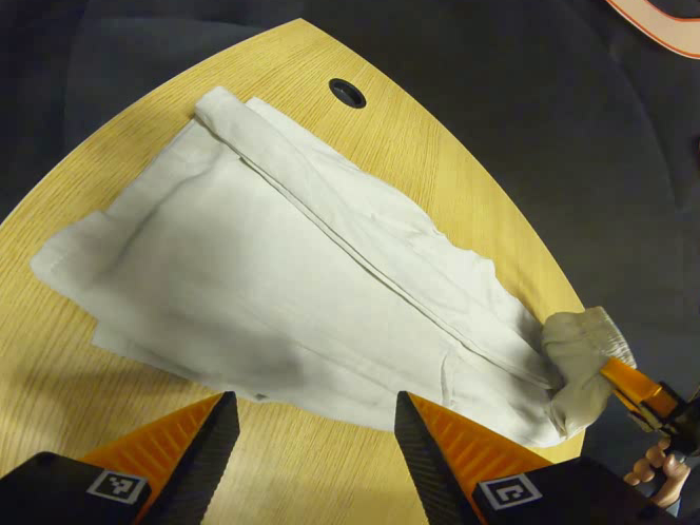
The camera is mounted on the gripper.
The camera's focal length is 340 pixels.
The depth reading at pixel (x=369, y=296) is 276 mm.
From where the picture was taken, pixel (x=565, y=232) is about 637 mm away.
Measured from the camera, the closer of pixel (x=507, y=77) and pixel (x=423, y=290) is pixel (x=423, y=290).
